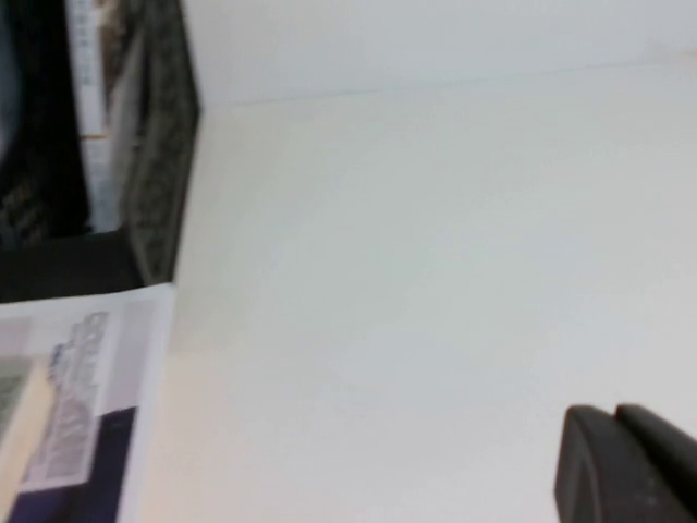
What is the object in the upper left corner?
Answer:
A dark, open container holding some things
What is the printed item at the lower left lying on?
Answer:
It is lying on the pale, flat surface.
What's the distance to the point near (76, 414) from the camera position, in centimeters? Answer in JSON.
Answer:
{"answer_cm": 34.2}
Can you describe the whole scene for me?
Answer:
The view is slightly blurry and shows a mostly bare, pale surface with a white area behind it. On the left there is a dark container with things in it, and a printed sheet or cover in front of it. A dark gripper part shows at the lower right.
